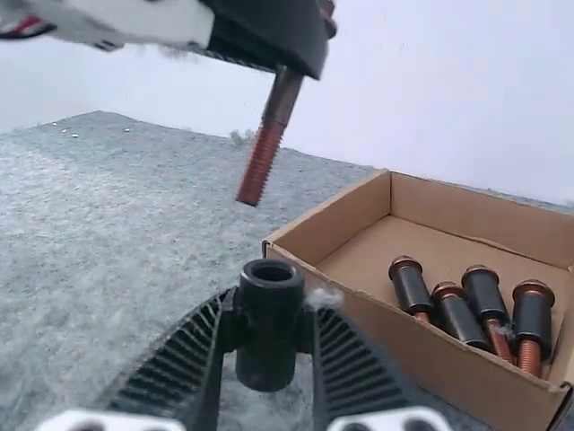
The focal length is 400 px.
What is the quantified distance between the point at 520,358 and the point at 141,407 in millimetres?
179

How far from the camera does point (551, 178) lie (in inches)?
14.37

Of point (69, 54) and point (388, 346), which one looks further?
point (69, 54)

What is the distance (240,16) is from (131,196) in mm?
321

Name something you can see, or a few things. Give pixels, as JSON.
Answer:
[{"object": "upright black cylindrical sleeve", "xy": [268, 280]}]

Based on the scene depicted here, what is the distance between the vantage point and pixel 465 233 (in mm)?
302

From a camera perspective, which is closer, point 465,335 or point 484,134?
point 465,335

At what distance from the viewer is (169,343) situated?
0.300 ft

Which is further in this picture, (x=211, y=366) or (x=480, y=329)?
(x=480, y=329)

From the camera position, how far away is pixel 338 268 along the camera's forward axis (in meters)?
0.267

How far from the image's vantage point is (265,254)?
0.225m

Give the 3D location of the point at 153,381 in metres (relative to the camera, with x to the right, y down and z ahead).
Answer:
(-0.028, 0.033, 0.081)

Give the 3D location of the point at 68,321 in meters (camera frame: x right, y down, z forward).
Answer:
(-0.126, 0.059, 0.226)

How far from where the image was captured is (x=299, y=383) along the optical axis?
0.190 metres

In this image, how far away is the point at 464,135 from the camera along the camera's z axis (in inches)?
15.23

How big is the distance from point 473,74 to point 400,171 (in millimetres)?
115

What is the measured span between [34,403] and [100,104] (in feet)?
1.834

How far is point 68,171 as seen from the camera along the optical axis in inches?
17.07
